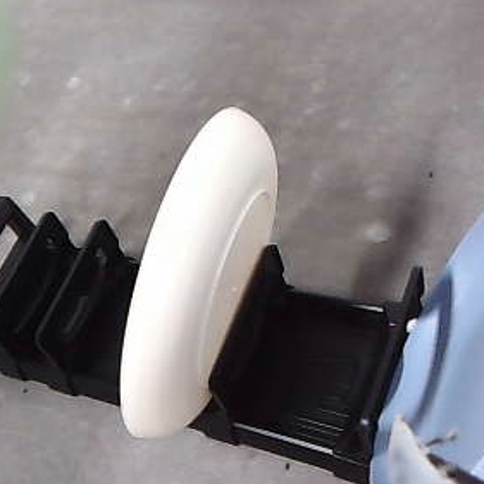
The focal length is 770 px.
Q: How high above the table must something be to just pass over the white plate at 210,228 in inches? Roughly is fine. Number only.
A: 8
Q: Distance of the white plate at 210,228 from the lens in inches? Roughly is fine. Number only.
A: 15
